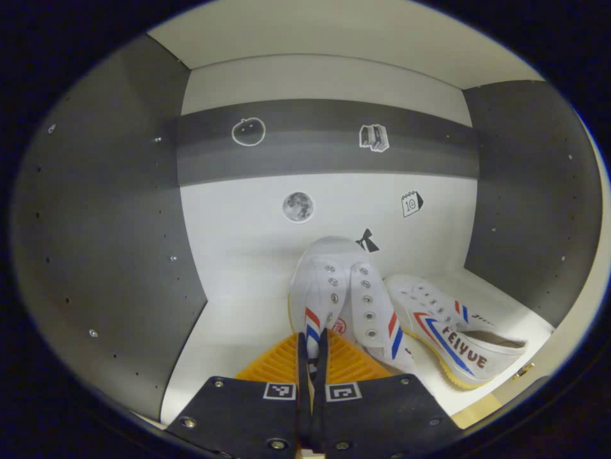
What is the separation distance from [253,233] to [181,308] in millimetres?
157

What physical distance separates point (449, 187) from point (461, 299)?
223mm

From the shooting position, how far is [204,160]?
0.23m

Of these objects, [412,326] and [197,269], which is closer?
[412,326]

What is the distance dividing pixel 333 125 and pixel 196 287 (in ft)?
1.09

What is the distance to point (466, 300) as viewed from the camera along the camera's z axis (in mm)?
239

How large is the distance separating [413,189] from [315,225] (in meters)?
0.17

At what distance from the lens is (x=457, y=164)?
0.920ft

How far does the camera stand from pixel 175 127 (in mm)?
202

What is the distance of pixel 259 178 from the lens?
0.25 metres

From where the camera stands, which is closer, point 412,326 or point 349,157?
point 412,326

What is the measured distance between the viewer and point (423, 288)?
0.786ft

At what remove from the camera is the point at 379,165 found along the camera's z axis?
0.871 ft

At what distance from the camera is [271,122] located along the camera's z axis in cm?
22.8

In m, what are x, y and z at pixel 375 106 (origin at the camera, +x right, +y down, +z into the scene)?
(0.102, -0.208, 0.236)

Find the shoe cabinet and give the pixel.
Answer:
(109, 255)

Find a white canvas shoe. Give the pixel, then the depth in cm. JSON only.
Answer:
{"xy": [335, 290], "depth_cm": 14.0}

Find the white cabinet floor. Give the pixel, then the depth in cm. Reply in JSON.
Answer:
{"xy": [223, 338], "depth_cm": 21.6}

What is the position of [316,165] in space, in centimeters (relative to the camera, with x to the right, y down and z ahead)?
(1.3, -9.5, 25.5)
